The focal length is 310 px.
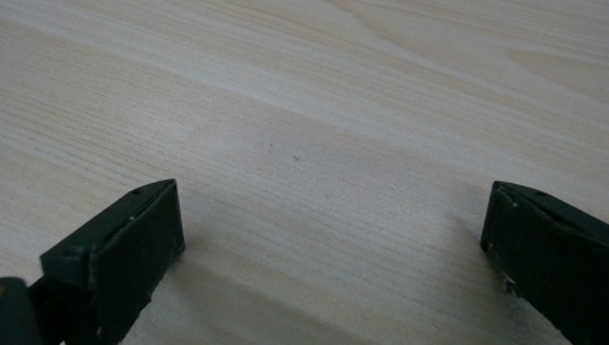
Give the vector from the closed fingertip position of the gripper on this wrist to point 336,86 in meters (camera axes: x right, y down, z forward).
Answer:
(0.004, -0.041, 0.013)

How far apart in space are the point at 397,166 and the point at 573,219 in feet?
0.171

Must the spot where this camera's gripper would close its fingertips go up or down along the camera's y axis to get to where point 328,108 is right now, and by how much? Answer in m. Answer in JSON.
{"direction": "up", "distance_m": 0.031}

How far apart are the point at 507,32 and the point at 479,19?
14mm

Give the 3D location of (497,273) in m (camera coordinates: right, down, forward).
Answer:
(0.059, 0.031, 0.094)

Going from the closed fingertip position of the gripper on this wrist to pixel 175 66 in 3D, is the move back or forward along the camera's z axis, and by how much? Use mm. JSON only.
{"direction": "forward", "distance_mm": 19}

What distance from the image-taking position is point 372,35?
139mm

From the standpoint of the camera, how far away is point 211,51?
0.135m

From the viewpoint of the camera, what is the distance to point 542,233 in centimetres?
6.7

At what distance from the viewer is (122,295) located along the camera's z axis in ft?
0.202

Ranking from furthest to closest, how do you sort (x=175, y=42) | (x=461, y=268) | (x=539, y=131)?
1. (x=175, y=42)
2. (x=539, y=131)
3. (x=461, y=268)

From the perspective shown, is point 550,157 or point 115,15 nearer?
point 550,157

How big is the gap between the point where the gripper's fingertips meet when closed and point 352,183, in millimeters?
10

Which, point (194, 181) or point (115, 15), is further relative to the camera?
point (115, 15)

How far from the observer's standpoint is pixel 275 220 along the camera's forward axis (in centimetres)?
10.1

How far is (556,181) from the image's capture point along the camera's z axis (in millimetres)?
107

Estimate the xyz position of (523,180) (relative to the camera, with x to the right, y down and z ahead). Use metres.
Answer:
(0.076, 0.003, 0.107)

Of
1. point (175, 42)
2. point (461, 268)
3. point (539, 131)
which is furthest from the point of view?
point (175, 42)

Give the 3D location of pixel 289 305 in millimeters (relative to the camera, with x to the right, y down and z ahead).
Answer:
(-4, 38, 89)

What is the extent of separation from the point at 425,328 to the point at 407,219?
0.032 m

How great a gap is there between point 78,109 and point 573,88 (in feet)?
0.649

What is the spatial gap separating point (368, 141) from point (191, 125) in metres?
0.066

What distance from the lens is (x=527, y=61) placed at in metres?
0.132

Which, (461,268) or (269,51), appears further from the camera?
(269,51)

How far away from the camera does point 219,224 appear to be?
10.0 cm

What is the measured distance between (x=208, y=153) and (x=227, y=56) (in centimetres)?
4.8

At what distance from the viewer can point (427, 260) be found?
95 mm
